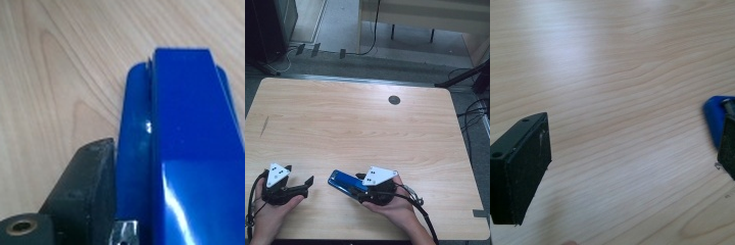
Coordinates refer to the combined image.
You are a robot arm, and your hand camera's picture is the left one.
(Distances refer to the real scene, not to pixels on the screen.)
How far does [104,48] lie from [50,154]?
72 millimetres

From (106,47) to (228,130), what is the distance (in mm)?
126

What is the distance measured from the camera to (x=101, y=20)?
213mm

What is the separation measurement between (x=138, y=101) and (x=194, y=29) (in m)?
0.07

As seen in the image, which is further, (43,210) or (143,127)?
(143,127)

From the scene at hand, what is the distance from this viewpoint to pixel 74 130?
163 mm

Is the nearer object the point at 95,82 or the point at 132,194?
the point at 132,194

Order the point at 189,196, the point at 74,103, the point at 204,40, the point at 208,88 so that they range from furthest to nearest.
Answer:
the point at 204,40 → the point at 74,103 → the point at 208,88 → the point at 189,196

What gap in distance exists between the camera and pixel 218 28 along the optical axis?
20.4cm

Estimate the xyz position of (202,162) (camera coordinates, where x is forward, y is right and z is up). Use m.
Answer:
(0.077, 0.018, -0.009)

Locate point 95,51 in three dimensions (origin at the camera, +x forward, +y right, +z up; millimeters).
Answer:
(196, -14, 38)

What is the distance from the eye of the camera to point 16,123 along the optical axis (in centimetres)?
16.8

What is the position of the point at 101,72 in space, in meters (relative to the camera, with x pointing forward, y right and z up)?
(0.185, -0.010, 0.025)

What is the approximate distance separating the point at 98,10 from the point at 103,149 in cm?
14.6

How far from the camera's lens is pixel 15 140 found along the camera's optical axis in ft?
0.53

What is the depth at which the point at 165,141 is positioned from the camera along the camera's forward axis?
8.2 centimetres

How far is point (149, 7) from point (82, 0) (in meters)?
0.04

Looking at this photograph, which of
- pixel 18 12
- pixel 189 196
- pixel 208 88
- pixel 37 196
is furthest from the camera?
pixel 18 12

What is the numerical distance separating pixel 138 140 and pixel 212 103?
0.159 feet

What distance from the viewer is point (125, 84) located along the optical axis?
169 mm

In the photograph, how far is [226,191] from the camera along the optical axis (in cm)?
7.1

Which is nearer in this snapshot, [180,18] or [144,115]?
[144,115]

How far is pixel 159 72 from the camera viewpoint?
0.365 feet
